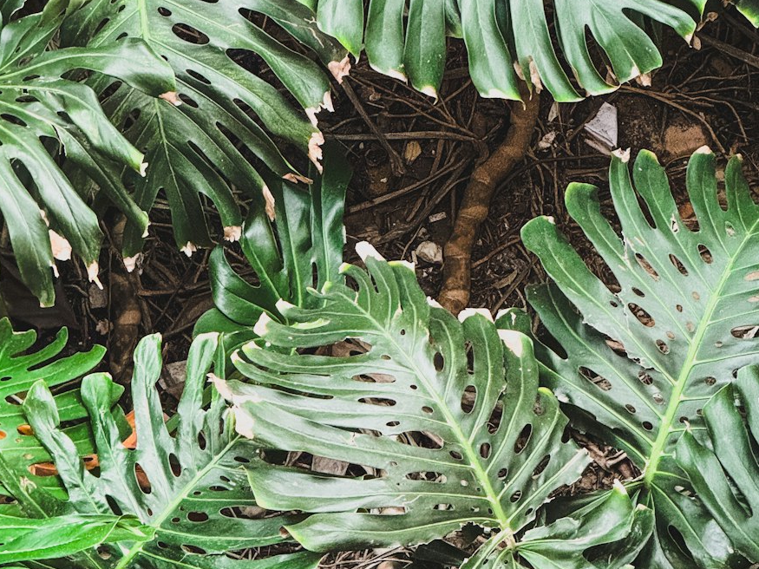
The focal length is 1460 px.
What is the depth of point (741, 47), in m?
1.991
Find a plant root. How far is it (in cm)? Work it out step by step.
Pixel: (484, 199)
Edges: (442, 304), (532, 88)
Size in the image = √((532 - 442)² + (304 - 88)²) = 234 px
Physical size ≈ 31.9 cm
Depth = focal length · physical size / size in the image = 1460 · 31.9 / 234 = 199.0 cm
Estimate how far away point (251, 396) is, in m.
1.477
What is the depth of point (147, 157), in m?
1.671
